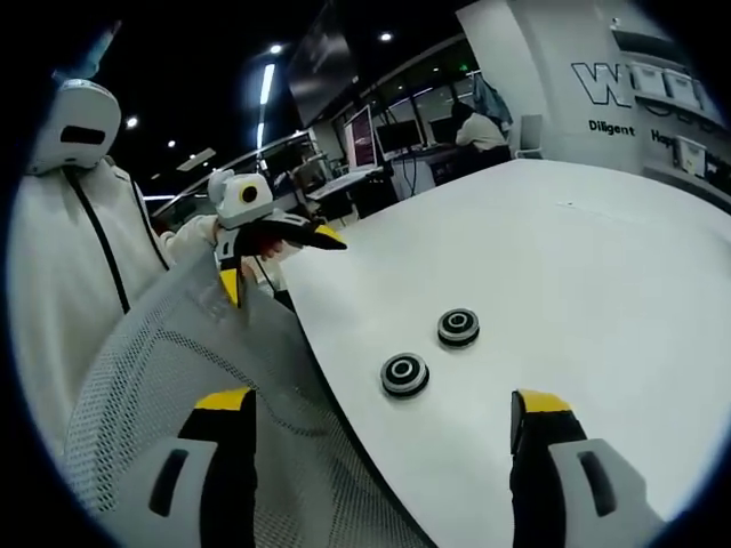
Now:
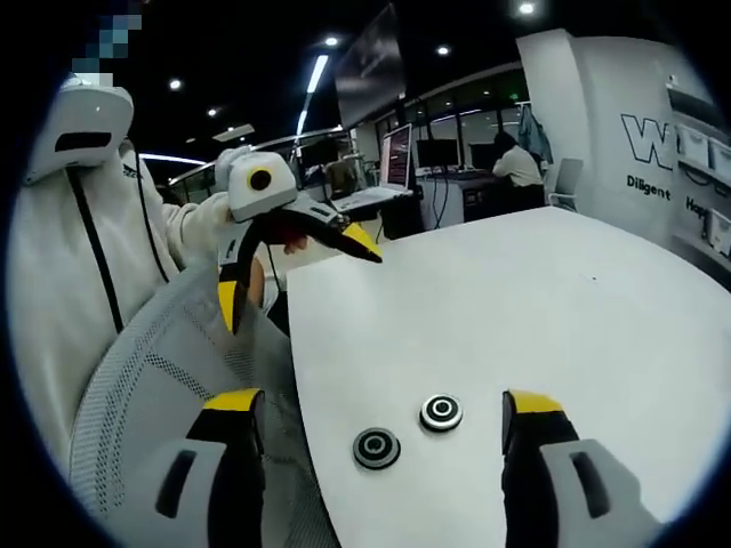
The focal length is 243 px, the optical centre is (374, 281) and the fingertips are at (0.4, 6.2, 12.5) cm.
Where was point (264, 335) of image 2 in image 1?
[270, 312]
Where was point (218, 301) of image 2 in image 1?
[223, 284]
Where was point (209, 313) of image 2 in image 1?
[215, 294]
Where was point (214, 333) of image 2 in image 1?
[222, 311]
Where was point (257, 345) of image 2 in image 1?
[265, 320]
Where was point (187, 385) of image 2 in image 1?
[204, 355]
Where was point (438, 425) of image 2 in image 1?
[456, 337]
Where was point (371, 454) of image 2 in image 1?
[400, 379]
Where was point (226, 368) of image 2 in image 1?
[239, 339]
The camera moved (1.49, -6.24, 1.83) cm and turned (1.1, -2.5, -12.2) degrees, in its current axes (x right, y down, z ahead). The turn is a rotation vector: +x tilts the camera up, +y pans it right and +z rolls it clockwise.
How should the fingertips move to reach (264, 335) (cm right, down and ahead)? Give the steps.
Same point in image 1: (270, 312)
Lens distortion: too large to triangulate
Estimated depth ≈ 32.8 cm
Right of the camera ≈ -16.4 cm
Down from the camera ≈ 8.0 cm
Offset = (right, down, depth) - fingertips = (-16.4, 8.0, 32.8) - (0.4, 6.2, 12.5) = (-16.8, 1.8, 20.3) cm
Would the fingertips close on that exact spot? no
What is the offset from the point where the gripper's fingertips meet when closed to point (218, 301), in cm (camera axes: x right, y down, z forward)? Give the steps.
Same point in image 1: (223, 284)
Lens distortion: too large to triangulate
Estimated depth ≈ 27.0 cm
Right of the camera ≈ -20.4 cm
Down from the camera ≈ 2.7 cm
Offset = (right, down, depth) - fingertips = (-20.4, 2.7, 27.0) - (0.4, 6.2, 12.5) = (-20.8, -3.5, 14.5) cm
Would the fingertips close on that exact spot? no
